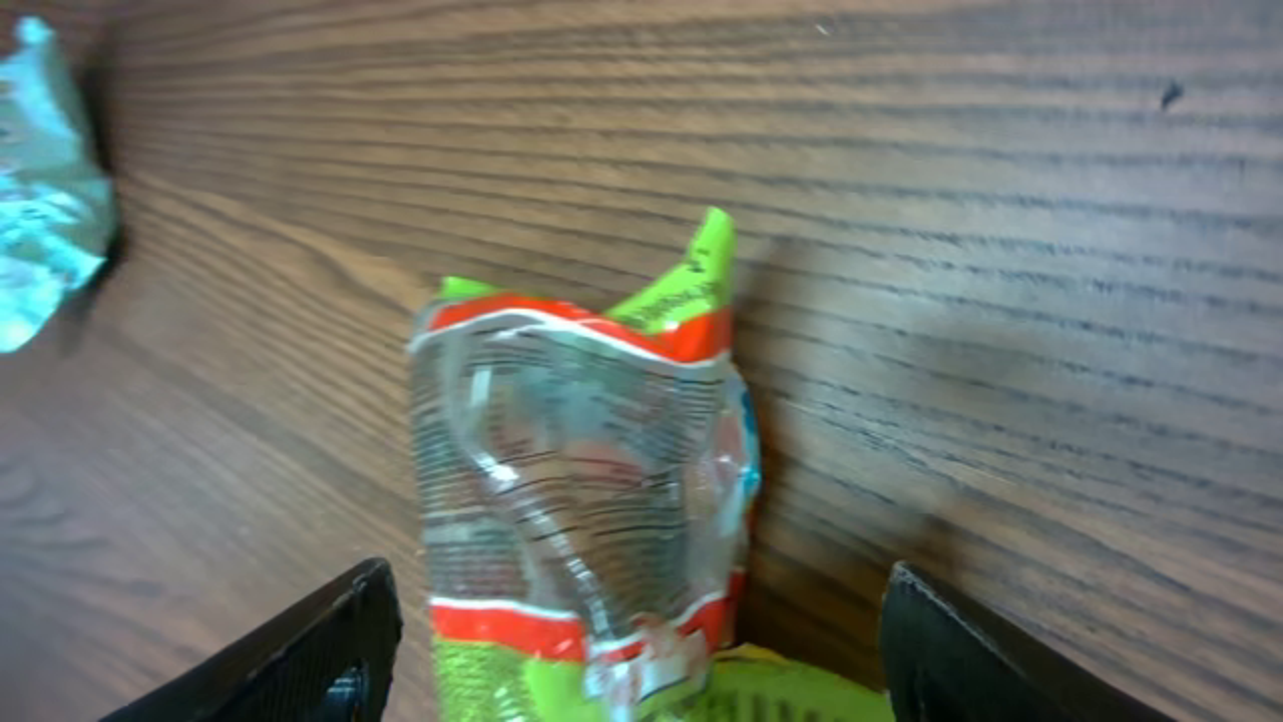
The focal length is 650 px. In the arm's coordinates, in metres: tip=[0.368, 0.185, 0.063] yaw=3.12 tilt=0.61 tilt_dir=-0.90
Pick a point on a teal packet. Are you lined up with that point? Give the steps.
Teal packet: at (55, 187)
Where the gripper would land if it went straight down: (759, 505)
Gap right in the image ≈ -0.299 m
Gap up in the image ≈ 0.110 m
Image right, in the arm's axes = (cos(yaw), sin(yaw)) = (cos(3.12), sin(3.12)) = (-1.000, 0.022)
Image up, in the arm's axes = (-sin(yaw), cos(yaw)) = (-0.022, -1.000)
Move = gap right · image right + gap up · image up = -0.299 · (-1.000, 0.022) + 0.110 · (-0.022, -1.000) = (0.297, -0.117) m
New position = tip + move = (0.368, 0.185) + (0.297, -0.117) = (0.665, 0.068) m
Distance to move = √(0.297² + (-0.117)²) = 0.319 m
Lined up (within 0.02 m)? 0.319 ≥ 0.02, so no
